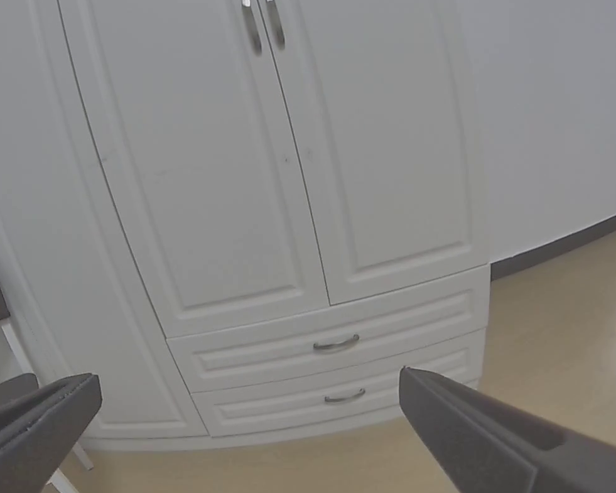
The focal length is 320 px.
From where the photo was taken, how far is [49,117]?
1.694 feet

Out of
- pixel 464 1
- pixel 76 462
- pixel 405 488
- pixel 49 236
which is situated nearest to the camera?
pixel 49 236

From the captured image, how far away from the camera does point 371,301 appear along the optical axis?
75.2cm

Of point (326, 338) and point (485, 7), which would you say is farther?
point (485, 7)

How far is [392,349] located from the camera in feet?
2.66

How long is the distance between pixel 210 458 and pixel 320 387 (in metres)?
0.43

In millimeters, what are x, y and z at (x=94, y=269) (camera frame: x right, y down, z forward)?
(-485, 61, 647)

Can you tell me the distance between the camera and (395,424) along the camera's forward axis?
90.9 centimetres

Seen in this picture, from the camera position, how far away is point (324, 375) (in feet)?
2.67

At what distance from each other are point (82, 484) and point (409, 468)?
0.97 m

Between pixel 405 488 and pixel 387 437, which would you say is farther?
pixel 387 437

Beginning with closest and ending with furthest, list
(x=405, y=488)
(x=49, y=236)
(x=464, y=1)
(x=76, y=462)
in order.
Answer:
(x=49, y=236) → (x=405, y=488) → (x=76, y=462) → (x=464, y=1)

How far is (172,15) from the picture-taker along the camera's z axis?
49.1 centimetres

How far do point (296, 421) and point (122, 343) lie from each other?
0.52 metres

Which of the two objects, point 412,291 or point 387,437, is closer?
point 412,291

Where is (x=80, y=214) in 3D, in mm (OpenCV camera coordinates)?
(-493, -64, 600)

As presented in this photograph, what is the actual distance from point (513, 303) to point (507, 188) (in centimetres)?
46.2

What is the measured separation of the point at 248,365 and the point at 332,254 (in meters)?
0.35

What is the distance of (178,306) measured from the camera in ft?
2.31

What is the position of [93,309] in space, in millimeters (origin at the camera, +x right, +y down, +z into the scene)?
(-516, 167, 683)

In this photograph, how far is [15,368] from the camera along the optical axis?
720mm

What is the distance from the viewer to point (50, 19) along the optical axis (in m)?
0.44

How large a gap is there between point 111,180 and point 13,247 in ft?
1.15
